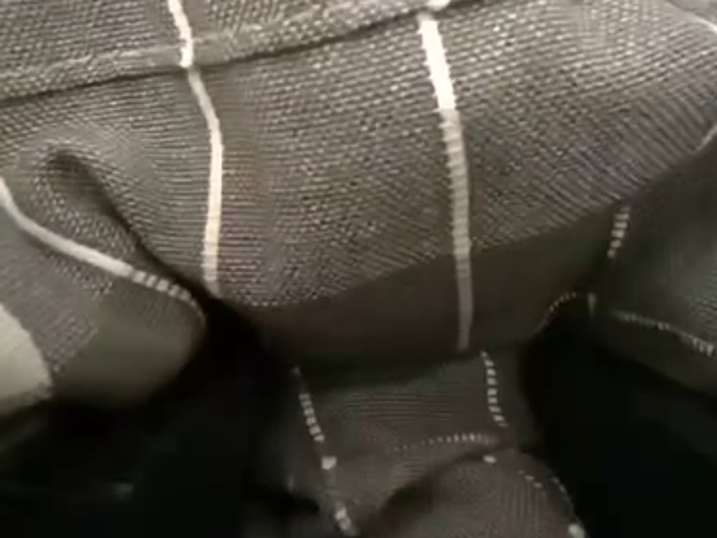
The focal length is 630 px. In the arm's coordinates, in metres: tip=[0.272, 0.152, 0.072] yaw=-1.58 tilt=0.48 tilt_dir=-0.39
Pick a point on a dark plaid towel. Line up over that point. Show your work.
Dark plaid towel: at (446, 188)
Spot straight below the gripper: (393, 359)
Gap right in the picture ≈ -0.006 m, after correcting for the viewing angle (in raw pixels, the point is right of the landing spot)
Gap up in the picture ≈ 0.022 m
Picture right, in the arm's axes = (cos(yaw), sin(yaw)) = (cos(-1.58), sin(-1.58)) = (-0.009, -1.000)
Picture up, in the arm's axes = (-sin(yaw), cos(yaw)) = (1.000, -0.009)
Move = gap right * picture right + gap up * picture up = -0.006 * (-0.009, -1.000) + 0.022 * (1.000, -0.009) = (0.022, 0.006) m
Goal = tip + move = (0.272, 0.152) + (0.022, 0.006) = (0.294, 0.158) m
Length of the move = sqrt(0.022^2 + 0.006^2) = 0.023 m
Lined up before the move (within 0.02 m)? 0.023 >= 0.02, so no
